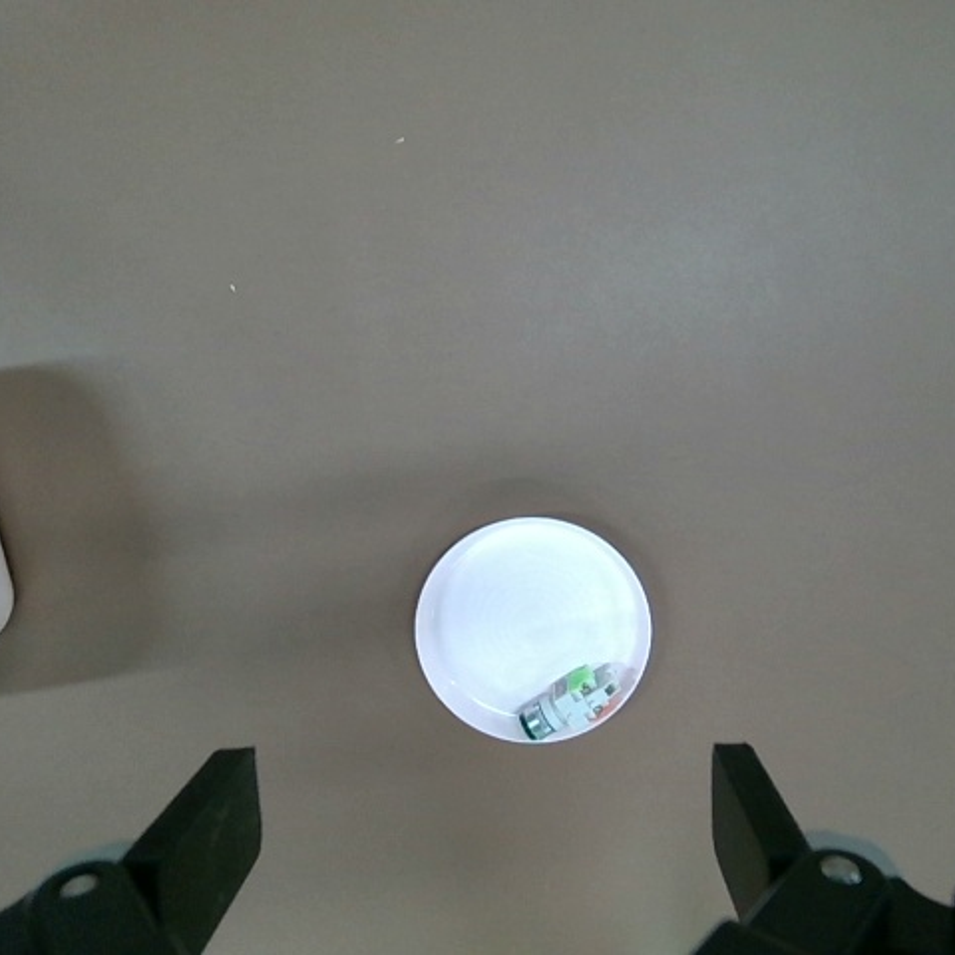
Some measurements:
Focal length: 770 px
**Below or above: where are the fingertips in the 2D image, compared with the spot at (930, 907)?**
above

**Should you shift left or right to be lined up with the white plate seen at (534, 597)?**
right

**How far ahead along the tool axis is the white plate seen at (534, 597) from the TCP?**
~0.438 metres

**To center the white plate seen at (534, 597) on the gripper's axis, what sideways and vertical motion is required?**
right 0.014 metres, down 0.084 metres

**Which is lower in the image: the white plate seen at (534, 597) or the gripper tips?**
the gripper tips

